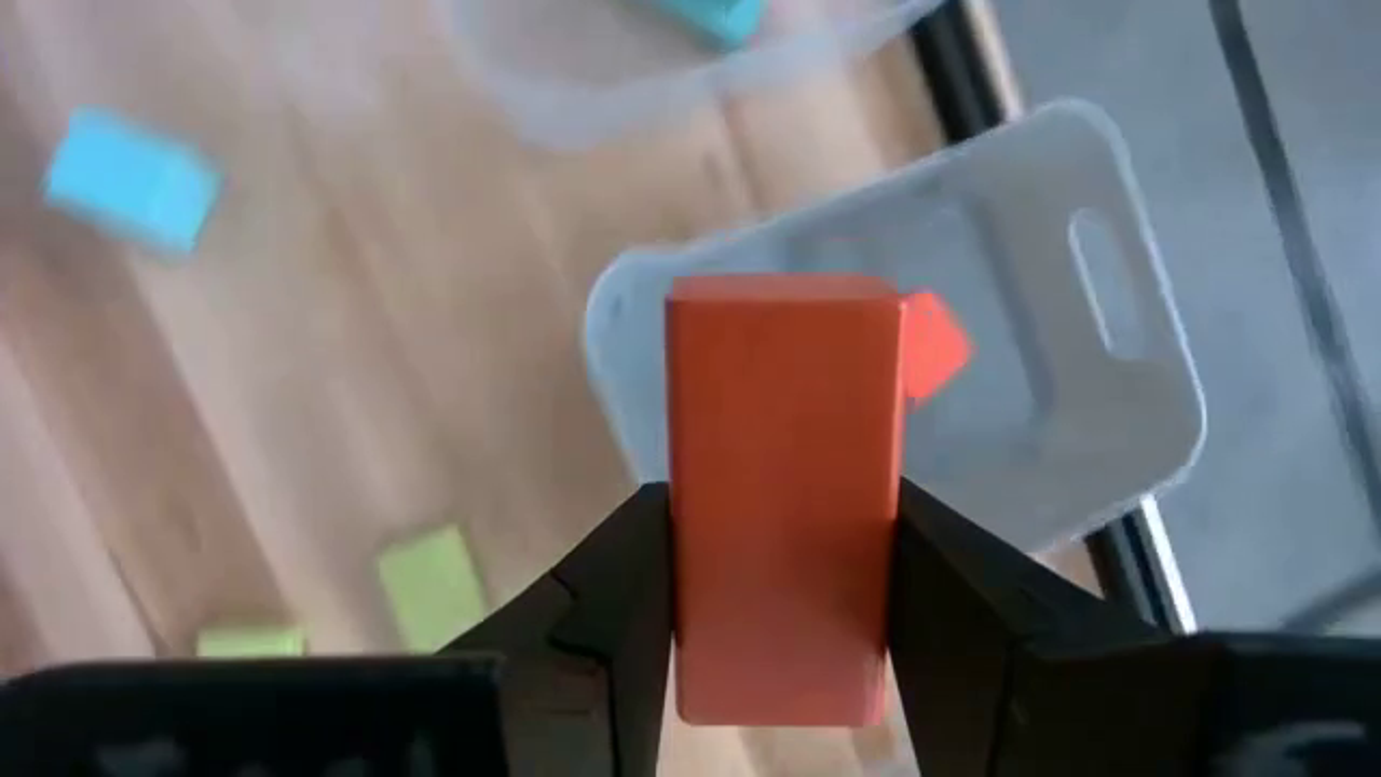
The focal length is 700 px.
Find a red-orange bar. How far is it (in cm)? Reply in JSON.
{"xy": [784, 342], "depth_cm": 8.4}
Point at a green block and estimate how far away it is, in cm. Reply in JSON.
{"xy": [428, 579], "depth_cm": 25.9}
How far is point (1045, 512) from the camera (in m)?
0.261
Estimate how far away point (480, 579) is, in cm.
27.4
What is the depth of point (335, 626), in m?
0.263
